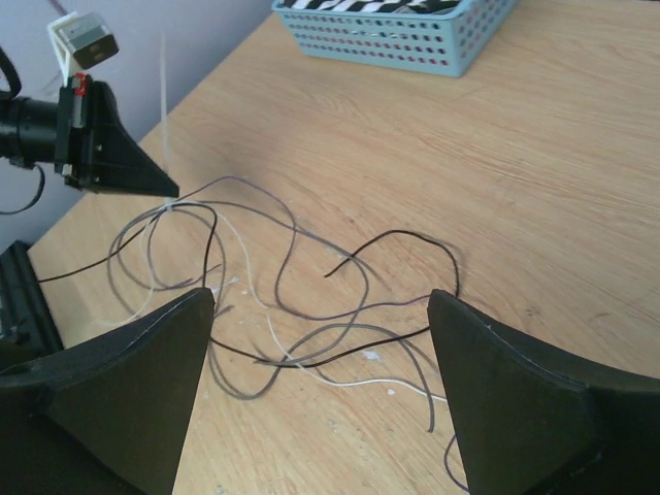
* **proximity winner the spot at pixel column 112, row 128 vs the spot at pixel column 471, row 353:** The spot at pixel column 471, row 353
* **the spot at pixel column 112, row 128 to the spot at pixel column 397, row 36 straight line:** 31.8 centimetres
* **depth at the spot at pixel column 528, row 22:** 45.9 centimetres
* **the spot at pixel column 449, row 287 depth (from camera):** 34.1 centimetres
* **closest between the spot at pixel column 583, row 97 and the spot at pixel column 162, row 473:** The spot at pixel column 162, row 473
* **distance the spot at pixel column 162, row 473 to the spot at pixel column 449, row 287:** 27.7 centimetres
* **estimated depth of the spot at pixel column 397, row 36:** 45.6 centimetres
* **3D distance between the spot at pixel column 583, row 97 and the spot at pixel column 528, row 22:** 14.0 centimetres
